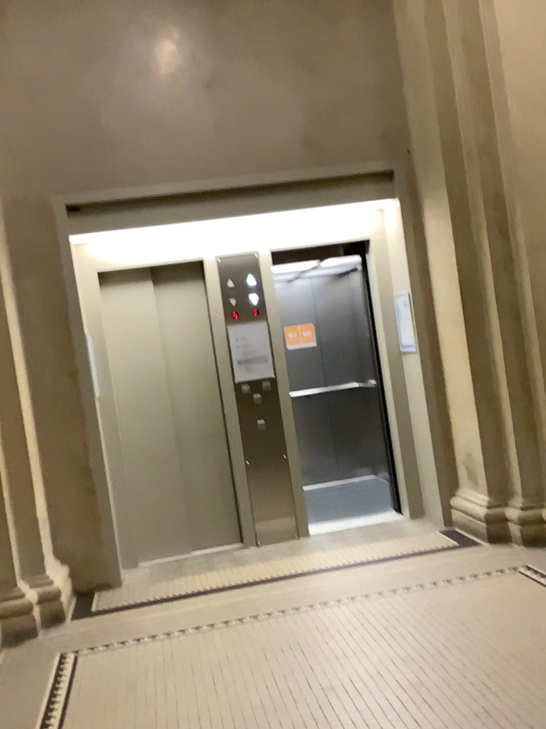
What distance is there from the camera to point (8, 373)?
4.80m

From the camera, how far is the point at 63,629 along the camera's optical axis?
441cm

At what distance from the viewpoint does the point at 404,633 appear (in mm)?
3823

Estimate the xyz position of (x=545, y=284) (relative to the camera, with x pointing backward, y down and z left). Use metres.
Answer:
(-4.98, -0.50, -1.70)

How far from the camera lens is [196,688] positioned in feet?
11.5

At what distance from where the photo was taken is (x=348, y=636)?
3858 millimetres

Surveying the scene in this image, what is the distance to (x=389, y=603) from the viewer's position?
4.26 metres

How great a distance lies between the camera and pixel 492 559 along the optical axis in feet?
15.2

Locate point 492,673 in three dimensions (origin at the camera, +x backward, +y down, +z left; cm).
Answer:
(-326, 127, -91)

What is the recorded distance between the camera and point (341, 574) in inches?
192

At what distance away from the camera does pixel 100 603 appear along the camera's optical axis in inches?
192
